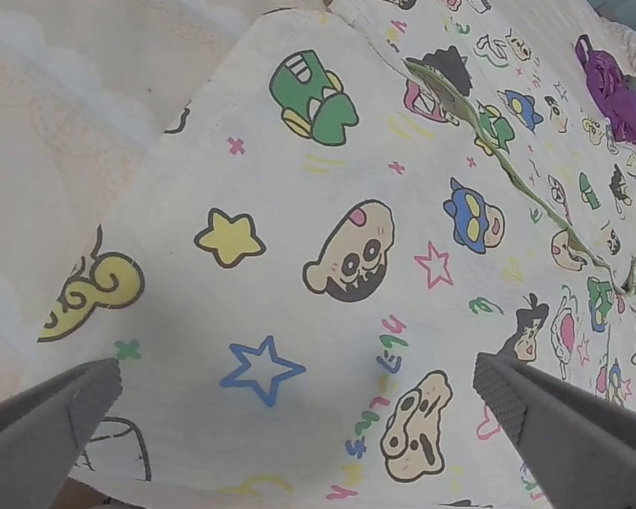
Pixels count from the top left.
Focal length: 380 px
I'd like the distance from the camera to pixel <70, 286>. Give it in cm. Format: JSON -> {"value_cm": 10.0}
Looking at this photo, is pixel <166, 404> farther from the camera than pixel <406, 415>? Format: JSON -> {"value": false}
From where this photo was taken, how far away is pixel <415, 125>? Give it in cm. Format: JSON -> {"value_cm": 19.5}
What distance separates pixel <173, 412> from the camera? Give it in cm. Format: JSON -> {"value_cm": 11.1}
